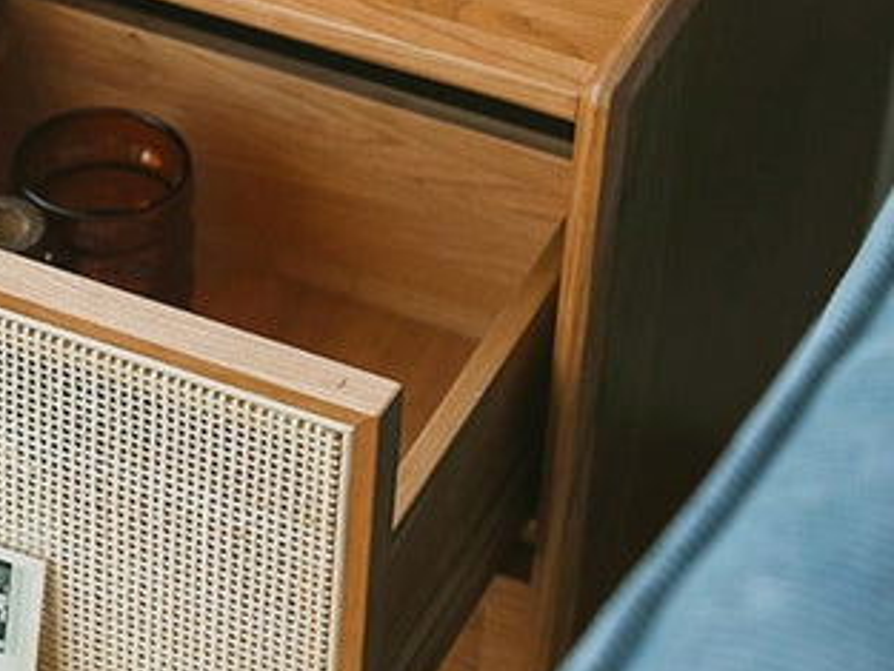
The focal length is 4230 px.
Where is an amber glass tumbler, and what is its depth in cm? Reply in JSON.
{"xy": [112, 198], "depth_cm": 193.4}
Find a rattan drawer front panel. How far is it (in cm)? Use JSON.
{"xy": [41, 475], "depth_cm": 168.6}
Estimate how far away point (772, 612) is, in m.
1.320
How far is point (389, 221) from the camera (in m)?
1.971
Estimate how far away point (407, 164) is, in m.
1.945
